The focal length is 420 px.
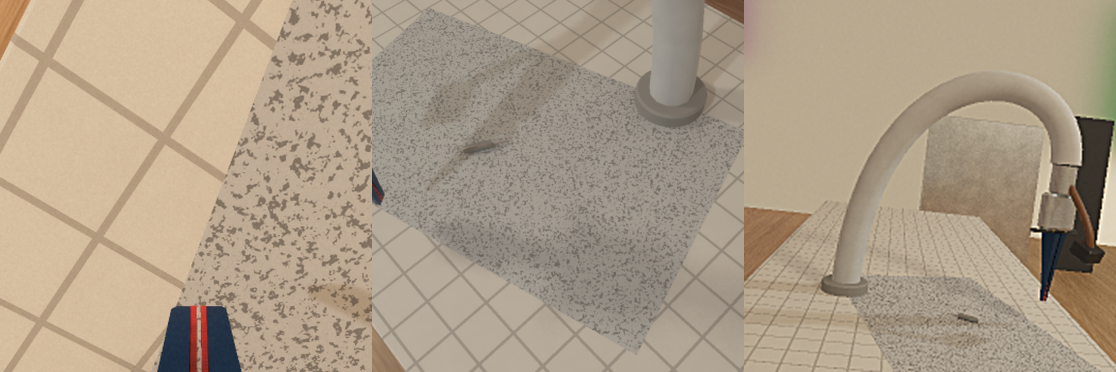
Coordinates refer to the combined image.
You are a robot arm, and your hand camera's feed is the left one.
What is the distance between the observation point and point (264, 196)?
150 millimetres

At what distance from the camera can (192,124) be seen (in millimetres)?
141

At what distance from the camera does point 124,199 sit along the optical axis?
14.9 cm

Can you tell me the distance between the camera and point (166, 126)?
141mm

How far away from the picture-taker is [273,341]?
170 millimetres

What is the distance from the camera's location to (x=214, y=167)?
14.6 centimetres
